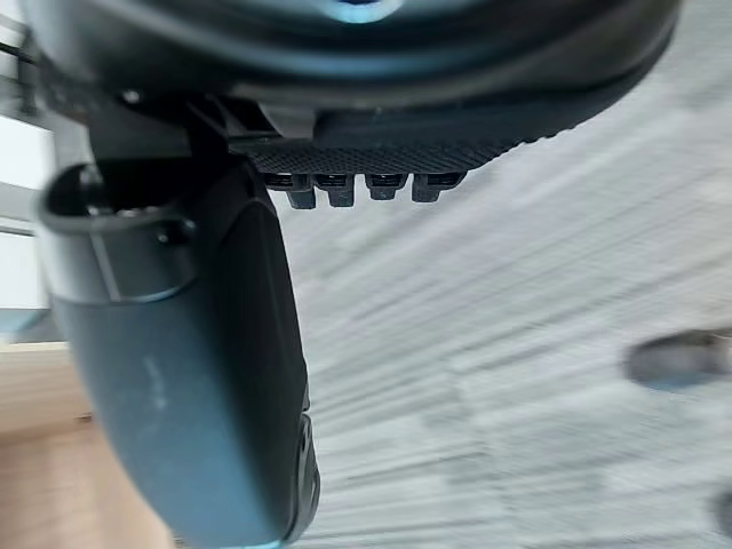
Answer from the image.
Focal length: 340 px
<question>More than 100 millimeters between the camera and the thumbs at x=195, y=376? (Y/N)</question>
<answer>N</answer>
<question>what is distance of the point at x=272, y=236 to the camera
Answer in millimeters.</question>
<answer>65 millimeters</answer>
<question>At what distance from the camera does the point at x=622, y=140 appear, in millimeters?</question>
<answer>524 millimeters</answer>
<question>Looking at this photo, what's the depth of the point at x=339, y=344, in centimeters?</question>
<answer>83.3 centimeters</answer>
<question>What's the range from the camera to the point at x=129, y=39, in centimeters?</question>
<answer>4.2 centimeters</answer>
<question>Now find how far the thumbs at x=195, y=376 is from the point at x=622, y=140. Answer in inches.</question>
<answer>26.1 inches</answer>
